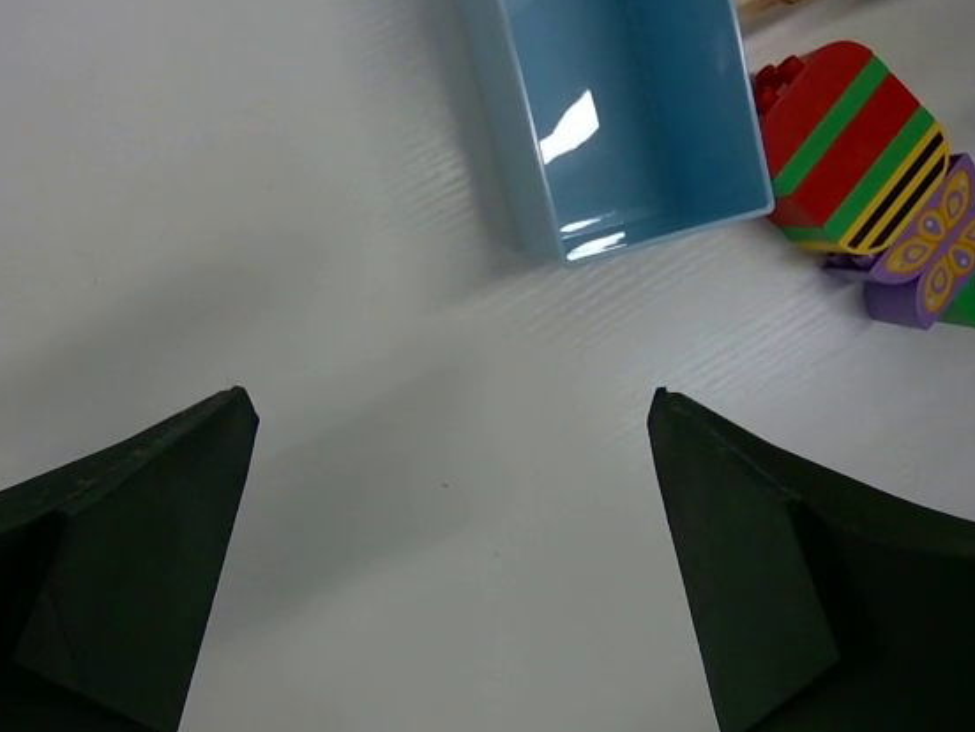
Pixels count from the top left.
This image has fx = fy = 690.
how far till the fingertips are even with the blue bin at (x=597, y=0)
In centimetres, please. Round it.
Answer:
approx. 19 centimetres
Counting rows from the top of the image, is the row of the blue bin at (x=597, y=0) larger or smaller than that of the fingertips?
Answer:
smaller
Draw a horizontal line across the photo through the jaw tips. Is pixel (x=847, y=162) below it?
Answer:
no
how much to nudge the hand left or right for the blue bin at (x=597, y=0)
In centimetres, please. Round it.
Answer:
6 centimetres to the right
